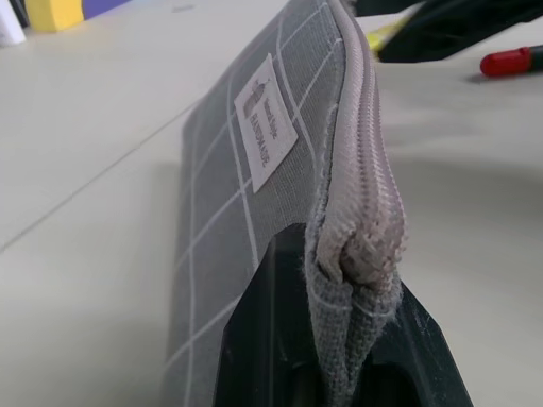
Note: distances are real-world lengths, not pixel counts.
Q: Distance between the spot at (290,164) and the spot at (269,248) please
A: It's about 2.2 inches.
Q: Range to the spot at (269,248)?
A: Close to 2.9 inches.
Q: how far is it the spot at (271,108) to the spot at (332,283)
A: Around 3.8 inches, point to point.
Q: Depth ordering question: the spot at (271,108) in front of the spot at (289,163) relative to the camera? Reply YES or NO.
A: NO
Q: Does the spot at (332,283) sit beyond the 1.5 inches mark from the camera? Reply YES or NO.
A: YES
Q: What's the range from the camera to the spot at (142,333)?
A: 6.7 inches, roughly.
